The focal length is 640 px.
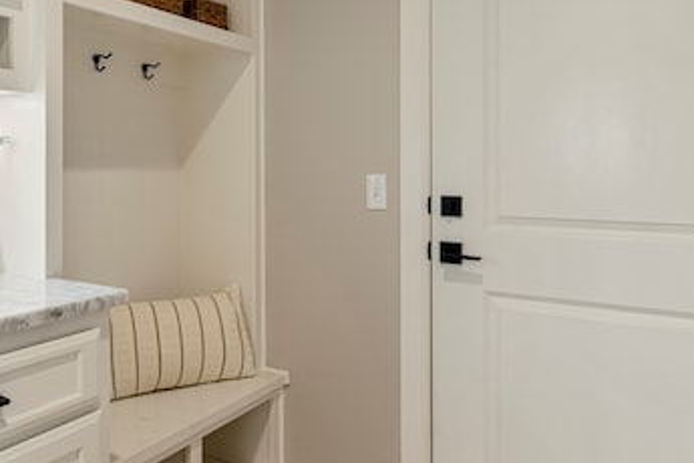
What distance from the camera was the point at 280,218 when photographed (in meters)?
2.33

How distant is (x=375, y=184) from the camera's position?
2145 millimetres

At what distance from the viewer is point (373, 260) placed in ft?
7.14

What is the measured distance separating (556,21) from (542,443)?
120 cm

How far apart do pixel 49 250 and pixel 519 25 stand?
1.43m

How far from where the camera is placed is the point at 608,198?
6.07 feet

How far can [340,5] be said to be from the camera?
2.14 metres

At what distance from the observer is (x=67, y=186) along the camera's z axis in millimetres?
1962

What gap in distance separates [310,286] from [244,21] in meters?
0.99

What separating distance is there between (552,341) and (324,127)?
0.96 meters

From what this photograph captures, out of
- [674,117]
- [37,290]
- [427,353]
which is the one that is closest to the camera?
[37,290]

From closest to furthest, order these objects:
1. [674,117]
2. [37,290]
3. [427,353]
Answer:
1. [37,290]
2. [674,117]
3. [427,353]

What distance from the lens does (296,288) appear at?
2329 millimetres

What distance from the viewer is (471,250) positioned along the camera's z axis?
202 centimetres

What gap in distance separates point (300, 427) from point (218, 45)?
1.38 meters

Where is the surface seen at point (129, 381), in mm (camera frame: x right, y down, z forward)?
(-706, 481, 2053)

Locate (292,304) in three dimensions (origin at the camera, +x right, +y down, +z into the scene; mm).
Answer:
(-204, 258, 2339)

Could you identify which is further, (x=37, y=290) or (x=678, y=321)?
(x=678, y=321)

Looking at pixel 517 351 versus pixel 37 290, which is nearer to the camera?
pixel 37 290

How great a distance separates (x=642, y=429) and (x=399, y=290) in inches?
28.9

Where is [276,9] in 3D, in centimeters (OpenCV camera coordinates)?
(-26, -81, 226)

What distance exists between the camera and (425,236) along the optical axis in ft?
6.81

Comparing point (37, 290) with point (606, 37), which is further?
point (606, 37)
